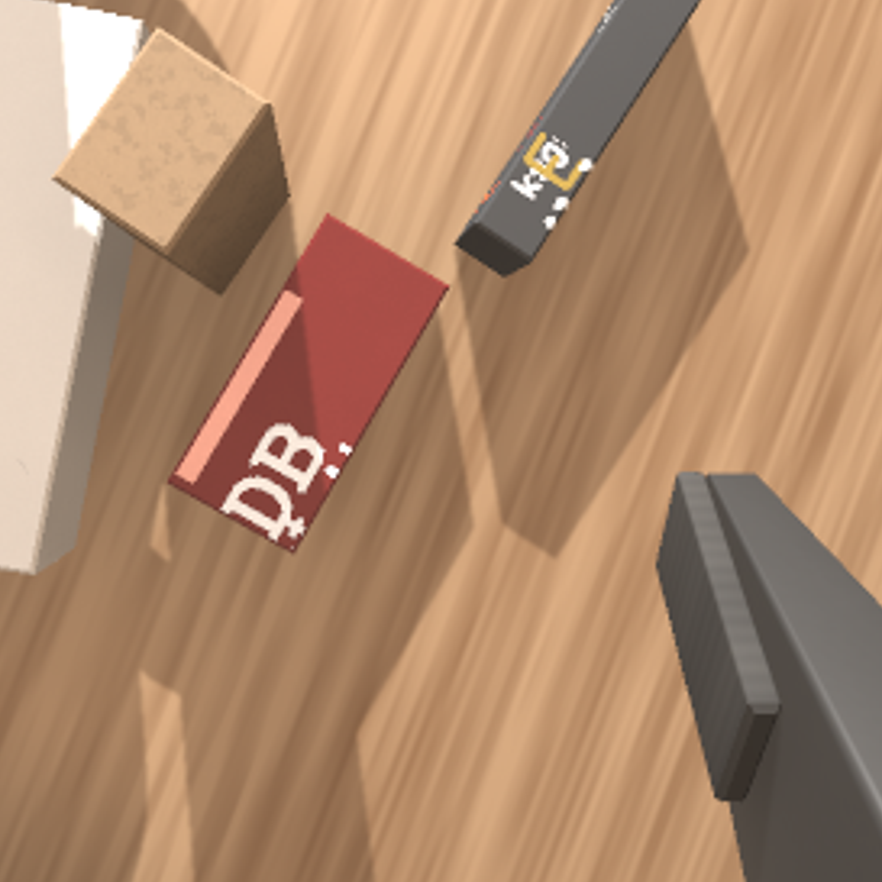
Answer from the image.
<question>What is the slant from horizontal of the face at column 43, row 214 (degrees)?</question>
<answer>0 deg</answer>
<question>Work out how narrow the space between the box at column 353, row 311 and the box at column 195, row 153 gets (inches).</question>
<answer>0.4 in</answer>
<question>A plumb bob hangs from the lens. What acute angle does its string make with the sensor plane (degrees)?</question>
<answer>83 deg</answer>
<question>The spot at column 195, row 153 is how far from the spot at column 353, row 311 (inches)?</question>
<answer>2.4 in</answer>
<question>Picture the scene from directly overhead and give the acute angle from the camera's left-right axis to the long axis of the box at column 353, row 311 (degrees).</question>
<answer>60 deg</answer>
